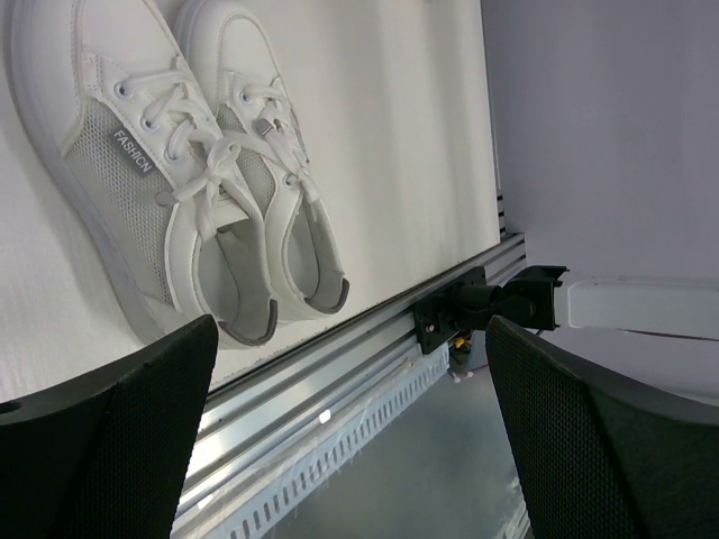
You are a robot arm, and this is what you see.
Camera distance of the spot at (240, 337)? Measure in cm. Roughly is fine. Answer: 26 centimetres.
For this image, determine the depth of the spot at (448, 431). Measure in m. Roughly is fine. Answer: 0.63 metres.
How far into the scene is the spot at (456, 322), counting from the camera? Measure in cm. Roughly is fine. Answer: 60 centimetres.
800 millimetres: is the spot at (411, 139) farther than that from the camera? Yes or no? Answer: No.
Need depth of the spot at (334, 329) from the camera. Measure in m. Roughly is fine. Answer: 0.44 metres.
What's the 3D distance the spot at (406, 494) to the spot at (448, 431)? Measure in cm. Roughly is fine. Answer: 12 centimetres.
